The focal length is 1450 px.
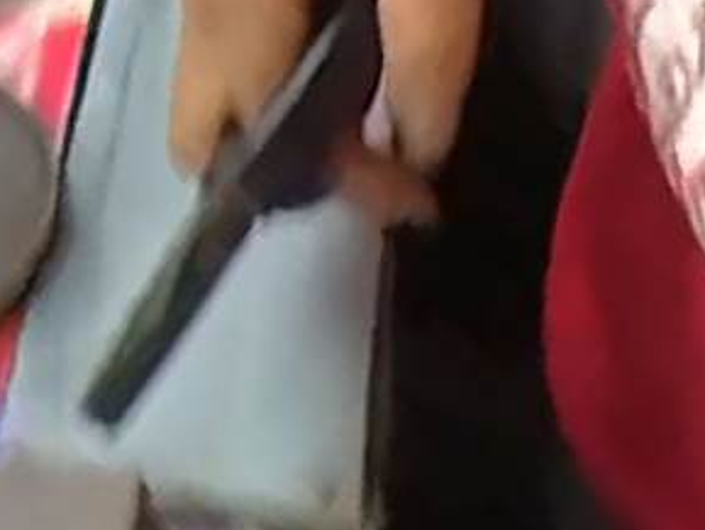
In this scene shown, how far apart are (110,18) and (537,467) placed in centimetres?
25.1

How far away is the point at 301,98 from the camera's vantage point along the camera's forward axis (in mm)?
314

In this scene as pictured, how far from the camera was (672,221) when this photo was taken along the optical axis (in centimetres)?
41.3

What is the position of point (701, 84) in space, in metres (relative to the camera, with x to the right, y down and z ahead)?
(0.069, -0.036, 0.295)

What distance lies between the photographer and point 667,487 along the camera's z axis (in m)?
0.40

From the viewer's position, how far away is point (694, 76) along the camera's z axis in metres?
0.30

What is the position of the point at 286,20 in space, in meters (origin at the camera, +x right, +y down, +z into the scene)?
(-0.014, -0.053, 0.315)

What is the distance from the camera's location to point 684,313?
405 mm

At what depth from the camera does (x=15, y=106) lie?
1.444 feet

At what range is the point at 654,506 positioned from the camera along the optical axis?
39.8cm

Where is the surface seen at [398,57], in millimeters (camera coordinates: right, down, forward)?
(10, -45, 317)

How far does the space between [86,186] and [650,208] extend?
160 mm

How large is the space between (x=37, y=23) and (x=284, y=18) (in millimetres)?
164

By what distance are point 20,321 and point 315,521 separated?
9.6cm

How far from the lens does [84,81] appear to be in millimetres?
436

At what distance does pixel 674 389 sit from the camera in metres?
0.40
